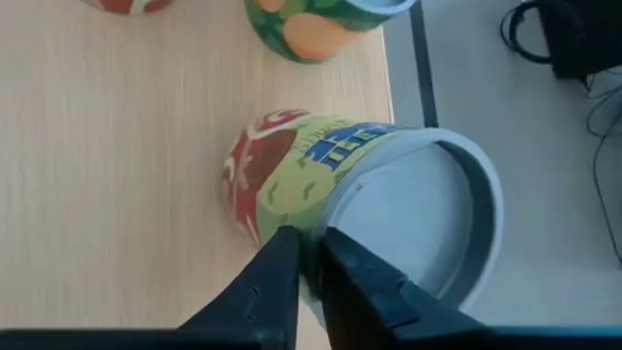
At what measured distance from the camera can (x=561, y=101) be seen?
212.1 cm

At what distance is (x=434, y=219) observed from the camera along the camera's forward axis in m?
0.137

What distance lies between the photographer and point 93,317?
15.2cm

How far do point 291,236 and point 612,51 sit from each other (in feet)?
7.395

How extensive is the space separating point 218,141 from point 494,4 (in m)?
2.092

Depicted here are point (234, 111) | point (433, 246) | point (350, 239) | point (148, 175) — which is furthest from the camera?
point (234, 111)

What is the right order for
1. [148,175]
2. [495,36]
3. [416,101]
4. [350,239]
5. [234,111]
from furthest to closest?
[495,36], [416,101], [234,111], [148,175], [350,239]

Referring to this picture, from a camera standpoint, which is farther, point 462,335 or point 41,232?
point 41,232

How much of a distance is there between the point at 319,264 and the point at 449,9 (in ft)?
6.214

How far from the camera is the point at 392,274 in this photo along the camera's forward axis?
0.259 feet

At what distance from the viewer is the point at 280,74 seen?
0.212 metres

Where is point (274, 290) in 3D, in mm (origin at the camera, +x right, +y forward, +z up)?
(-6, 70, -20)

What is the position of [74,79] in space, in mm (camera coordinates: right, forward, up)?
(-96, 159, 39)

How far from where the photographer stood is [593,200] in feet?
7.066

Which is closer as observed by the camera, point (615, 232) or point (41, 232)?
point (41, 232)

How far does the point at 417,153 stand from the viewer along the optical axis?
12.8cm

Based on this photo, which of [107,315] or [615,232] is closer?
[107,315]

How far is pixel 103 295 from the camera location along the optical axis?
0.155 metres

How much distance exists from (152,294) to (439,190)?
0.118 m

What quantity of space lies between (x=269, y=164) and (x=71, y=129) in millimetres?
85

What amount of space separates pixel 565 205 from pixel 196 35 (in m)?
2.210

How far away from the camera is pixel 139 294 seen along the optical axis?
16.2 centimetres

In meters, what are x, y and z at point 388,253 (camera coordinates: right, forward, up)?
(0.024, 0.132, -0.025)
